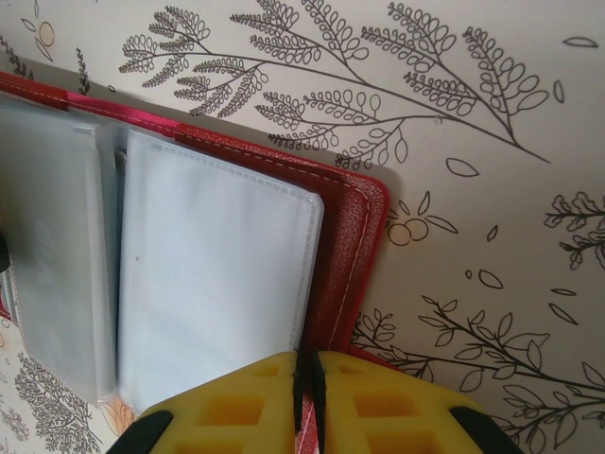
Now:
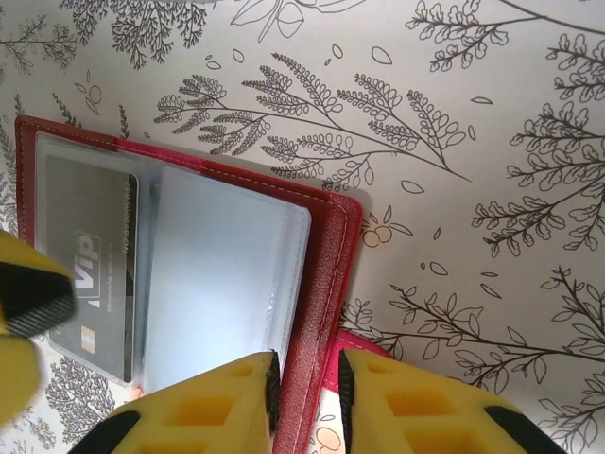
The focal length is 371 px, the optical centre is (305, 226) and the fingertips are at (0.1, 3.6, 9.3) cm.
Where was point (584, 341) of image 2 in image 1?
out of view
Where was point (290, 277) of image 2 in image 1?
[297, 281]
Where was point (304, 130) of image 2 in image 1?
[314, 84]
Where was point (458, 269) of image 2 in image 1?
[518, 281]
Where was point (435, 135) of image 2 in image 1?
[501, 95]
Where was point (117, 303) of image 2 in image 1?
[83, 304]
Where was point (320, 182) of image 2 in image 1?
[334, 156]
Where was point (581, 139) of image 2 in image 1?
out of view
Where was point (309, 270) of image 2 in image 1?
[319, 272]
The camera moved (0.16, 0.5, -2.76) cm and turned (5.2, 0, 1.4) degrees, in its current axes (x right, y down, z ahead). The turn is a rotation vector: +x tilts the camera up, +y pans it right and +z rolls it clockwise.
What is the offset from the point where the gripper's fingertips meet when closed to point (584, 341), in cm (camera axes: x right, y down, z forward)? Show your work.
In image 1: out of view, so can't triangulate
Depth by eye ≈ 8.9 cm
Right of the camera = (x - centre x) · depth / focal length = (584 - 305) · 8.9 / 371 = 6.7 cm
Down from the camera = (y - centre y) · depth / focal length = (341 - 226) · 8.9 / 371 = 2.8 cm
From the fingertips = (right, down, depth) - fingertips = (6.7, 2.8, 8.9) - (0.1, 3.6, 9.3) = (6.6, -0.8, -0.4) cm
Between the fingers? no
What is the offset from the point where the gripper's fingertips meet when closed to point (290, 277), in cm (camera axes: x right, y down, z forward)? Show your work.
In image 1: (297, 281)
Lens distortion: small
Corrected for the turn = (297, 281) rotated by (-5.2, 0, -1.4) degrees = (299, 316)
Disparity in y = 316 - 277 = 39 px
Pixels from centre = 316 - 226 = 90 px
Depth = (focal length · move down - pixels from centre · move ahead) / disparity = (371 · 0.5 - 90 · (-2.76)) / 39 = (185.5 - (-248.4)) / 39 = 433.9 / 39 = 11.1 cm
Right of the camera = (x - centre x) · depth / focal length = (290 - 305) · 11.1 / 371 = -0.4 cm
Down from the camera = (y - centre y) · depth / focal length = (277 - 226) · 11.1 / 371 = 1.5 cm
From the fingertips = (right, down, depth) - fingertips = (-0.4, 1.5, 11.1) - (0.1, 3.6, 9.3) = (-0.5, -2.1, 1.8) cm
Between the fingers? no
